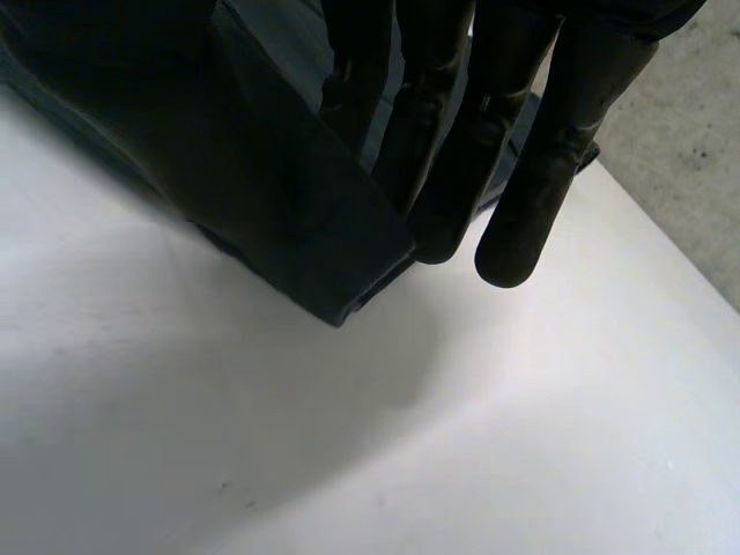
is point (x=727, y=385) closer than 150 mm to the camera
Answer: no
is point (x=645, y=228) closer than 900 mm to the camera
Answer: yes
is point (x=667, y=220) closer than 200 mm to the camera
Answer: no
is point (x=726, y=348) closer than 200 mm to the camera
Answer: no
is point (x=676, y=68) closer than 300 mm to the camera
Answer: no
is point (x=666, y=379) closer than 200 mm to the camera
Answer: no
